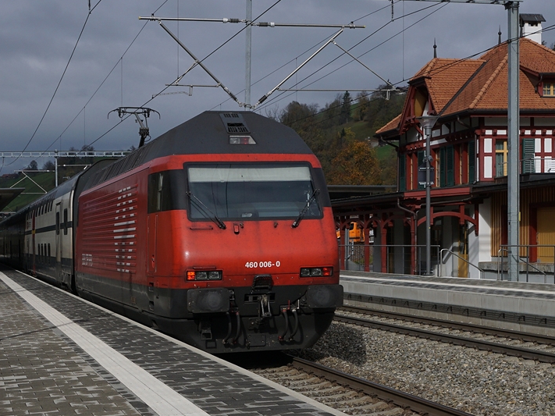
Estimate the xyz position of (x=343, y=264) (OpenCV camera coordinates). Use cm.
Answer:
(323, 276, 4336)

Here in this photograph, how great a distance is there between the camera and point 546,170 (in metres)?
37.1

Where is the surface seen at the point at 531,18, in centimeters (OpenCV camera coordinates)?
(1328, -992, 4528)

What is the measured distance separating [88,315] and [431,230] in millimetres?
25051

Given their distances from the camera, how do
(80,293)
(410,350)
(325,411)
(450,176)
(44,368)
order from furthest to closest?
(450,176)
(80,293)
(410,350)
(44,368)
(325,411)

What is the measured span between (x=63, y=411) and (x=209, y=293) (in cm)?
407

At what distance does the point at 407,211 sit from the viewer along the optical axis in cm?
3377

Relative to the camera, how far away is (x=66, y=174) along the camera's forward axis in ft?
223

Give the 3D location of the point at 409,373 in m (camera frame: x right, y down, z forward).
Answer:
(1.94, 2.43, 12.97)

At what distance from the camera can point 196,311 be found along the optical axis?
11.5 meters

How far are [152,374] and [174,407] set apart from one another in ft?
6.21

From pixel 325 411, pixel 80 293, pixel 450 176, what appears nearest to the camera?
pixel 325 411

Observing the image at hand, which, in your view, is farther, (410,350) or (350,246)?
(350,246)

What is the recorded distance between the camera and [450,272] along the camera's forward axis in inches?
1419

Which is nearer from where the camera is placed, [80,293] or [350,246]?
[80,293]

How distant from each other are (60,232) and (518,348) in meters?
15.4

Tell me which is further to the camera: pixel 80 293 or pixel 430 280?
pixel 430 280

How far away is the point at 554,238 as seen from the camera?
102 ft

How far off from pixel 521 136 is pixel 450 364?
25903mm

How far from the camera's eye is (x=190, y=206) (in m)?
12.0

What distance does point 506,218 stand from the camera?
32.4 meters

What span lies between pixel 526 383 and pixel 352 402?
2852 millimetres

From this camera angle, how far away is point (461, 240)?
3541cm
